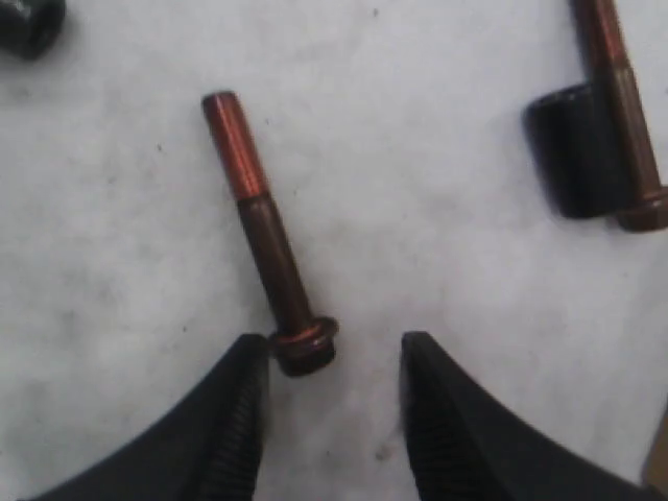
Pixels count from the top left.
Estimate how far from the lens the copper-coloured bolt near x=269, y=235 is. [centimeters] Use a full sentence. Looking through the camera, the copper-coloured bolt near x=269, y=235 is about 12.5 cm away.
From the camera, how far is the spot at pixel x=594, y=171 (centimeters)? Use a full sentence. Along the camera's viewing axis, the spot at pixel x=594, y=171 is 13.0 cm out.
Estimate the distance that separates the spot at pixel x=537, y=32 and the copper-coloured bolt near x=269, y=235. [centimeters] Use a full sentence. The straight-line distance between the spot at pixel x=537, y=32 and the copper-coloured bolt near x=269, y=235 is 9.0 cm.
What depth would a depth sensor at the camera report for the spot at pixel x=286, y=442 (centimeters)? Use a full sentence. The picture puts the spot at pixel x=286, y=442 at a depth of 14.5 cm.
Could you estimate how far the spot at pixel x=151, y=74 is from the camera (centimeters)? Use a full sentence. The spot at pixel x=151, y=74 is at a depth of 12.4 cm.
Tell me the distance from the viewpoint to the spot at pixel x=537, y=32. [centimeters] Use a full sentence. The distance between the lens and the spot at pixel x=537, y=32 is 13.8 cm.
